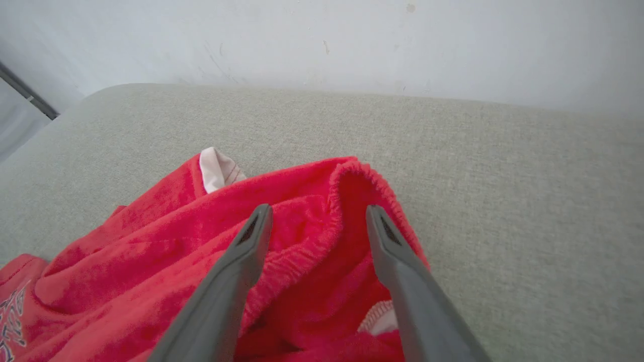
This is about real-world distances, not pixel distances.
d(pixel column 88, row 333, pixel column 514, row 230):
0.23 metres
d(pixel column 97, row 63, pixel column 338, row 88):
0.73 metres
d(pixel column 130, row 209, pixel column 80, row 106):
0.46 metres
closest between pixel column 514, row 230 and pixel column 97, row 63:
pixel column 514, row 230
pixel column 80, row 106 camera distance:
0.45 metres
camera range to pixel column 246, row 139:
0.25 metres
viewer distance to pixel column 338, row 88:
0.43 metres
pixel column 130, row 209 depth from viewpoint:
0.16 metres
